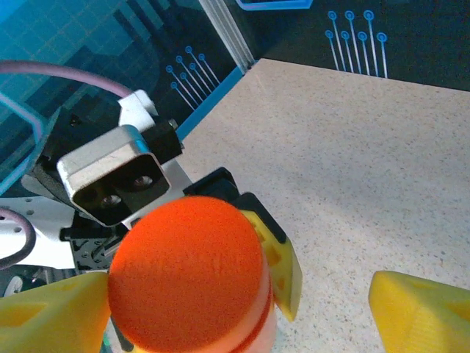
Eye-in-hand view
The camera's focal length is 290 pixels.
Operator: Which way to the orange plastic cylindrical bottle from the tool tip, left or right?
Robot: left
